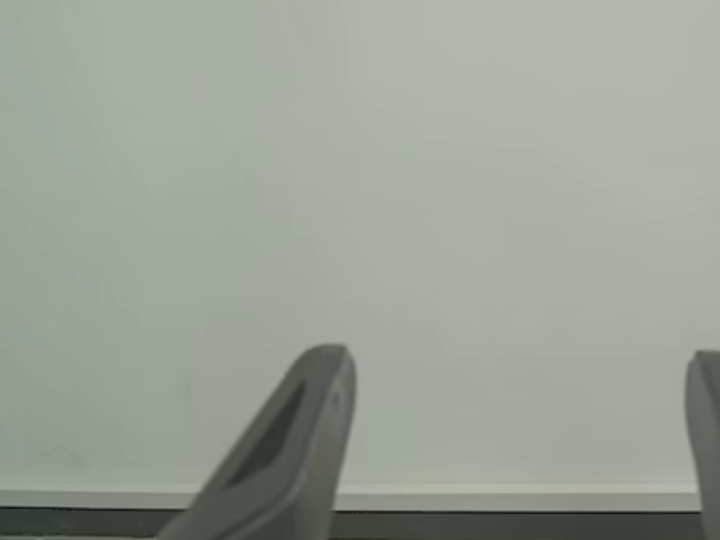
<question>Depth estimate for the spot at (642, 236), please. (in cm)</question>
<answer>68.6 centimetres</answer>
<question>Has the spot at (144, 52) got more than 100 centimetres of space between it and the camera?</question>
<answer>no</answer>
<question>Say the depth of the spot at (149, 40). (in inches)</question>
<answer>30.3 inches</answer>
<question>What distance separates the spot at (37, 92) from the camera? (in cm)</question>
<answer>82.7 centimetres</answer>
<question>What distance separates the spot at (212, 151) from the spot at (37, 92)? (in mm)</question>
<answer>166 millimetres</answer>
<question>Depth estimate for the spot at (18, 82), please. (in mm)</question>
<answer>830 millimetres</answer>
